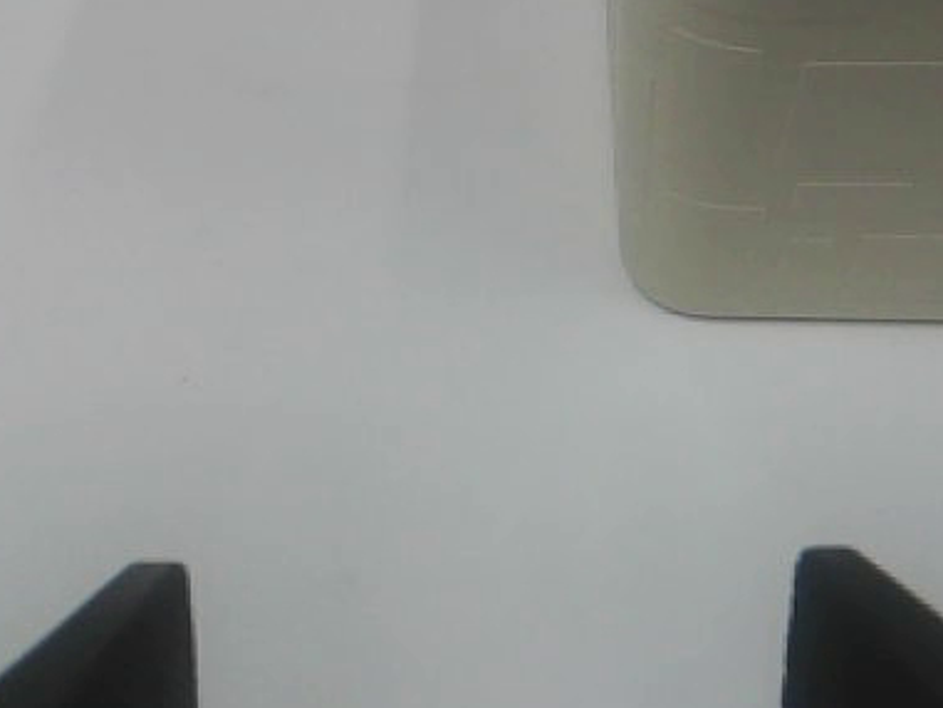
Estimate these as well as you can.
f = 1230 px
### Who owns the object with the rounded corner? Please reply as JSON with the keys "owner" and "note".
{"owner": null, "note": "The photo doesn't show who owns it, so I can't tell."}

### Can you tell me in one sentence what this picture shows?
A pale, mostly bare surface with part of a beige-grey, round-cornered object at the upper right and two dark gripper fingers at the bottom corners.

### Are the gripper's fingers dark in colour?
Yes, both fingers are dark.

### Range to the beige basket at [926, 95] (cm)?
34.9 cm

### Determine the vertical component, in the gripper camera image, of the beige basket at [926, 95]'s offset from the gripper's pointing line. In cm, please.
up by 0.8 cm

